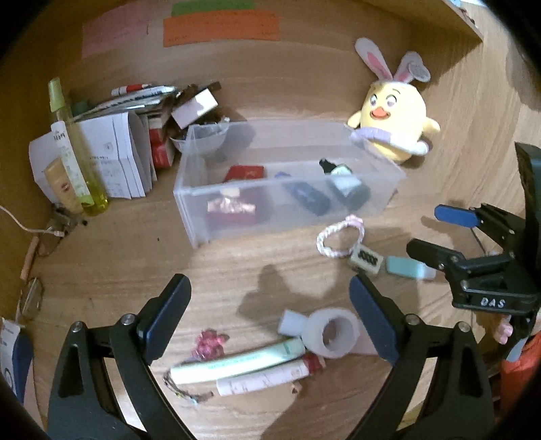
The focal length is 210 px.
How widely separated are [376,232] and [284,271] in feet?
0.45

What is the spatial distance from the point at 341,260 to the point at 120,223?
0.29 meters

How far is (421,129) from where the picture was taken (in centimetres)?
29.7

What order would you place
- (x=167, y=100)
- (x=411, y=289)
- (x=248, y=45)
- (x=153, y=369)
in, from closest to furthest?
(x=153, y=369) < (x=411, y=289) < (x=167, y=100) < (x=248, y=45)

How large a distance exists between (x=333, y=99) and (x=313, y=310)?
16.67 inches

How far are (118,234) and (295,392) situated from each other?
26.8cm

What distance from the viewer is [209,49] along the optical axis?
268 millimetres

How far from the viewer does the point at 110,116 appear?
6.92 inches

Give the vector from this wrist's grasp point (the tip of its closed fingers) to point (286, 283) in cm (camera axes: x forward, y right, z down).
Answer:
(6.3, 1.5, 2.7)

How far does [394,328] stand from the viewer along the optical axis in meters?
0.06

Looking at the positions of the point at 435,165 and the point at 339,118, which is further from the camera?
the point at 339,118

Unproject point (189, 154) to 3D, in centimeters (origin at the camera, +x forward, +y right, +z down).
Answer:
(22.0, -9.4, -7.5)

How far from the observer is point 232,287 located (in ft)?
0.62

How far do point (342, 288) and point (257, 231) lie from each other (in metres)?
0.11

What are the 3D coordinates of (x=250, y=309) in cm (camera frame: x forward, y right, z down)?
(17.3, -1.8, 8.1)

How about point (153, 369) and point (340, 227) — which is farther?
point (340, 227)

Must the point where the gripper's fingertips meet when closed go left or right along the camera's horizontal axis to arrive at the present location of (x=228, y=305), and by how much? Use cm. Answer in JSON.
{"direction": "left", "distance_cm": 3.8}

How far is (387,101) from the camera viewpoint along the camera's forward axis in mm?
304

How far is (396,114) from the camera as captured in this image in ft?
0.98

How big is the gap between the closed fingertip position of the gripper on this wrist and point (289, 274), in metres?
0.08

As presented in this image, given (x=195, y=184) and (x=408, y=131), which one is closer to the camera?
(x=195, y=184)

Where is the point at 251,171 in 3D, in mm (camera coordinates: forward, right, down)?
(308, -28, -72)

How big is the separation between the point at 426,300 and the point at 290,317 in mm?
164

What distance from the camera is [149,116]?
242 millimetres

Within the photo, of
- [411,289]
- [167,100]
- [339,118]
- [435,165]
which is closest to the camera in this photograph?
[411,289]

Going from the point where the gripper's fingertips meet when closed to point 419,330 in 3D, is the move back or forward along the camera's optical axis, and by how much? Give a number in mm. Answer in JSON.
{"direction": "back", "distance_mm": 75}

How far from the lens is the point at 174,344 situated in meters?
0.14
